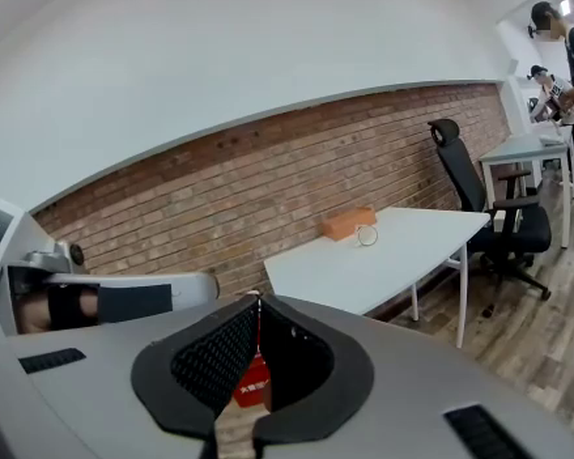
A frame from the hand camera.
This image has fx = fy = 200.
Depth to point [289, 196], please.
approximately 1006 mm
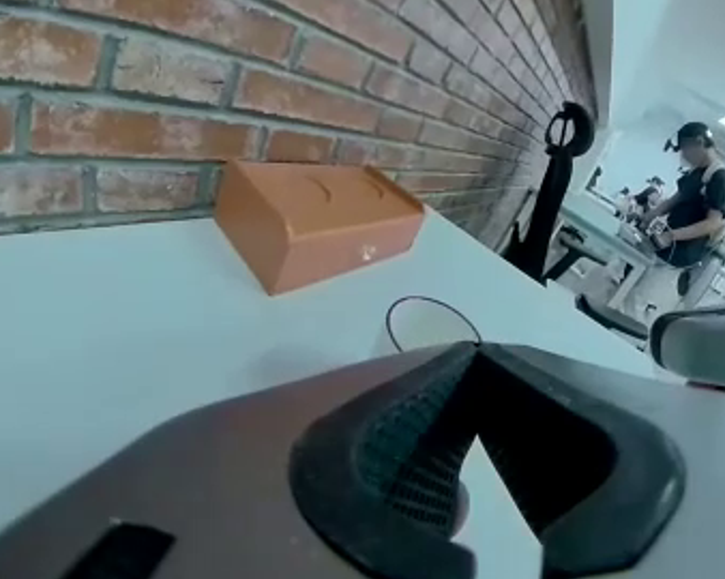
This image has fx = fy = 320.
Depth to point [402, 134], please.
approximately 528 mm
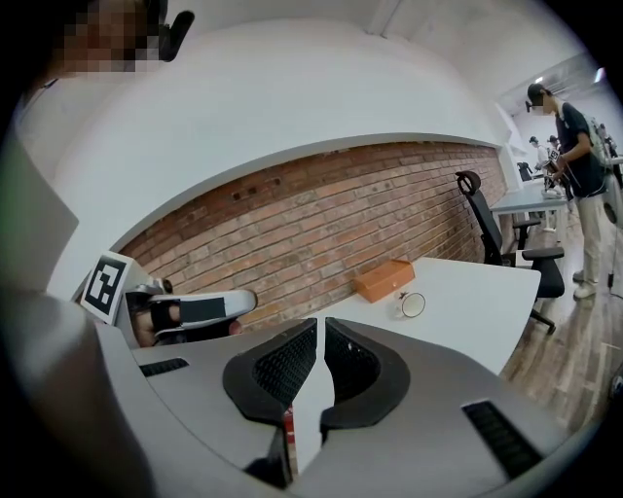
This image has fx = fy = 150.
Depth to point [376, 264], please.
approximately 711 mm
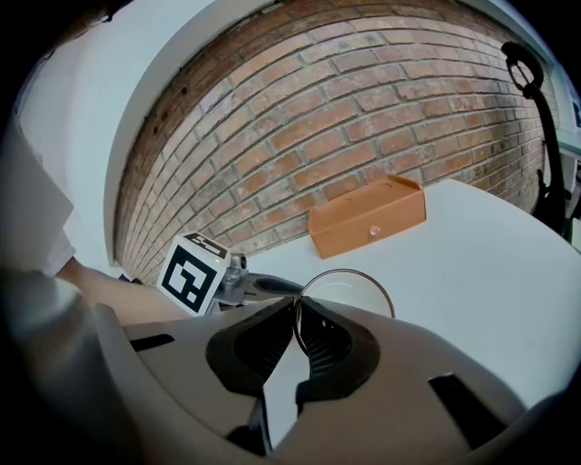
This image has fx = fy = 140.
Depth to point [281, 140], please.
approximately 314 mm
